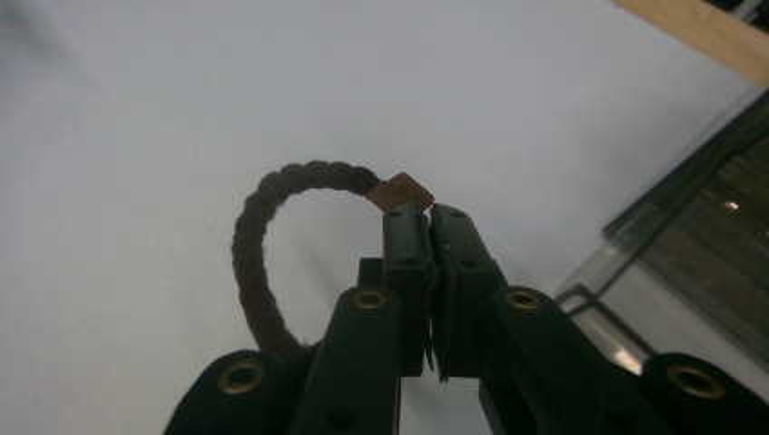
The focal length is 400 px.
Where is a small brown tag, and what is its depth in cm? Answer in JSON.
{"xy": [401, 193], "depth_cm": 9.6}
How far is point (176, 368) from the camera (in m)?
0.160
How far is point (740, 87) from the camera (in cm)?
24.8
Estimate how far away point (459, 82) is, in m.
0.242
